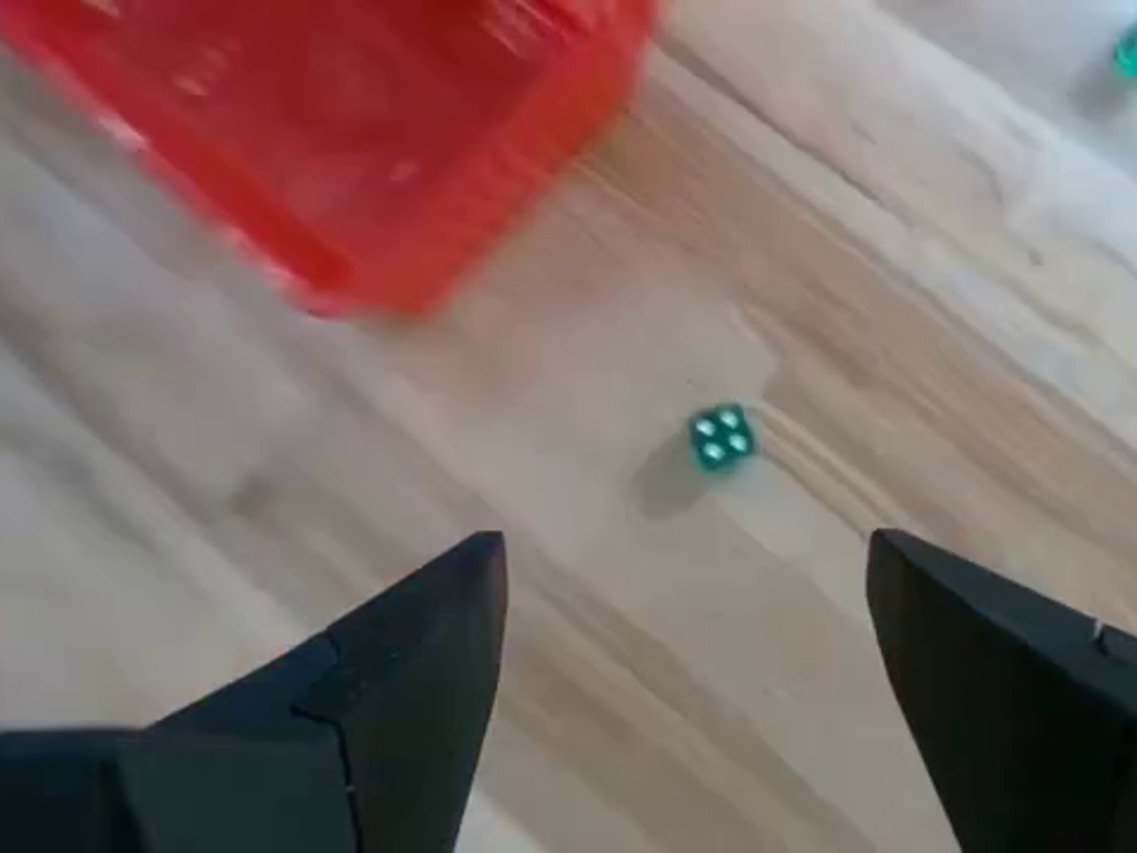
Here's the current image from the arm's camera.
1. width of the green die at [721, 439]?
~1.5 centimeters
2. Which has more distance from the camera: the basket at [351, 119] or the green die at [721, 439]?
The basket
